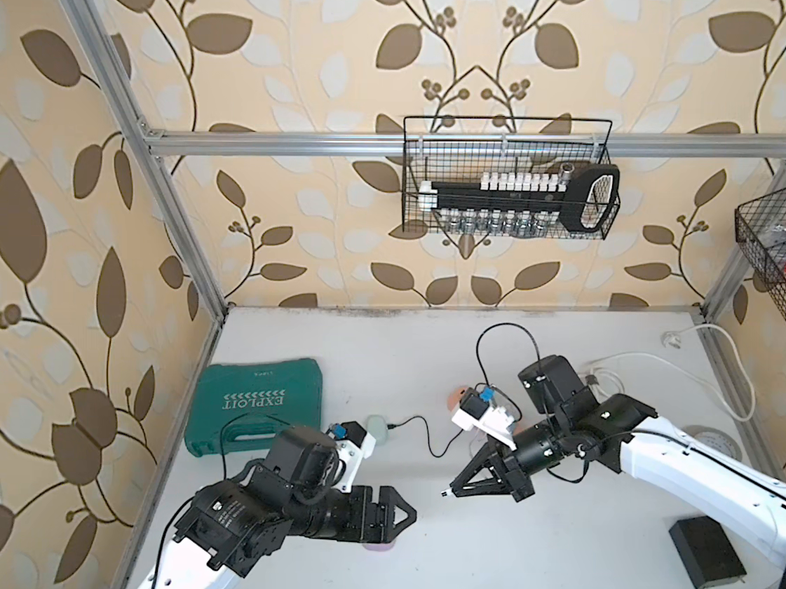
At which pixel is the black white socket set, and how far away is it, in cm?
(580, 197), 84.5 cm
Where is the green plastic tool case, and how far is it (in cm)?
(230, 409), 99.5 cm
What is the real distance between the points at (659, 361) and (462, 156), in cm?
60.5
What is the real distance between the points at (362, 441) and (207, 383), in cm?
51.3
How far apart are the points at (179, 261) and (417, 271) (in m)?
0.516
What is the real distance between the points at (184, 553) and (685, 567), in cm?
76.1
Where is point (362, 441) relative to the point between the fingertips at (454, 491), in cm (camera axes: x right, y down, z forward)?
-12.3, -7.3, -3.1
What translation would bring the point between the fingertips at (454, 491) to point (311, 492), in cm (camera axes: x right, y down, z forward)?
-16.2, -3.5, -14.5
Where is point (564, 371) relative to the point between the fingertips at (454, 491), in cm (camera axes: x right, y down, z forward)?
13.3, -16.4, -6.7
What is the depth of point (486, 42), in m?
0.822
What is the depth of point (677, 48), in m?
0.828
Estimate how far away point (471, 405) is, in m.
0.661
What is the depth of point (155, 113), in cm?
91.6
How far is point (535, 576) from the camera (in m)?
0.847
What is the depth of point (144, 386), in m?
0.977
